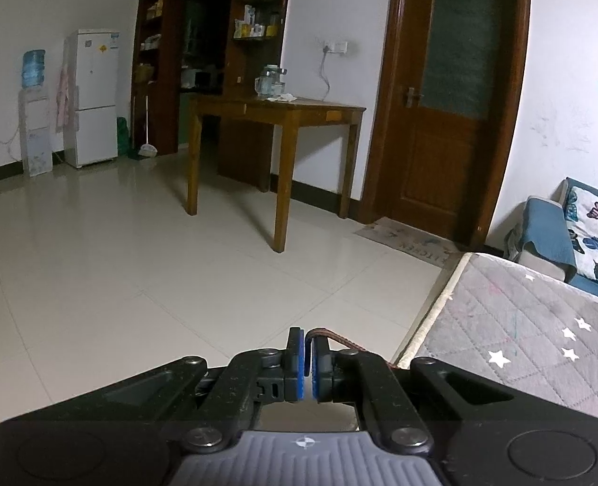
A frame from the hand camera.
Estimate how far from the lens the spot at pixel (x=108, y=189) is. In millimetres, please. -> Looks like 2585 mm.
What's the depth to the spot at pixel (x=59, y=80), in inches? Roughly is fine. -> Roughly 108 in.
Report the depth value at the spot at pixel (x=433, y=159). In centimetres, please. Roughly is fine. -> I'd say 221 cm.
